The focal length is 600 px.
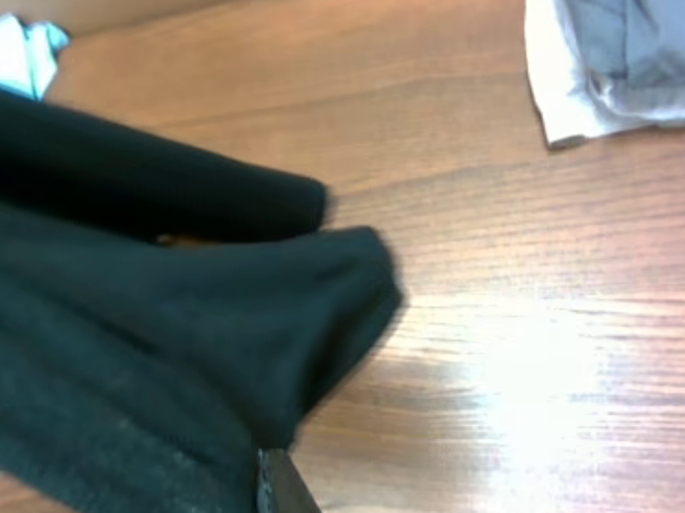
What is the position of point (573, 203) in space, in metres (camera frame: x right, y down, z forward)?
(0.180, -0.042, 0.510)

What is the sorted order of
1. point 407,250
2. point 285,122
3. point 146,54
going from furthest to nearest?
1. point 146,54
2. point 285,122
3. point 407,250

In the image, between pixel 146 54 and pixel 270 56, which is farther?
pixel 146 54

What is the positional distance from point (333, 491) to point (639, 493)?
20.6 cm

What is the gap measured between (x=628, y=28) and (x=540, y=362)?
9.66 inches

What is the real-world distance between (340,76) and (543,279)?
11.22 inches

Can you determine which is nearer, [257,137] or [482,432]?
[482,432]

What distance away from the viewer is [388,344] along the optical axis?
1.640 ft

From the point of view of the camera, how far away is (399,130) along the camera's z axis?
1.896 feet

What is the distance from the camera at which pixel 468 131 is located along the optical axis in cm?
55.9

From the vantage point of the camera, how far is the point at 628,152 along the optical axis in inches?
20.33

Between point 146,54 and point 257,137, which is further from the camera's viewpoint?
point 146,54

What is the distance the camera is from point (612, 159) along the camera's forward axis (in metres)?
0.517

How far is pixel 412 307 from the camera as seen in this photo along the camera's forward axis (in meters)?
0.508

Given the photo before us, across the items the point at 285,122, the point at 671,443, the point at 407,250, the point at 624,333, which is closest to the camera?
the point at 671,443

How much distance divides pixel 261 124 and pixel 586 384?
0.381m

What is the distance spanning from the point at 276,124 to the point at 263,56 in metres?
0.097

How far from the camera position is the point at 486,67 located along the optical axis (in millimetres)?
581

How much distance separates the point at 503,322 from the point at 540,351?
3.4 cm

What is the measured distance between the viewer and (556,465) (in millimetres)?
439

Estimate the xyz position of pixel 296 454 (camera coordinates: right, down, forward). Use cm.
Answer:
(-3.8, 16.0, 48.2)

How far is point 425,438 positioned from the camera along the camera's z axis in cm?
46.6

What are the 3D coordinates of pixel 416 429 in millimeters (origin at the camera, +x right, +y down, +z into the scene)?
(54, 132, 470)
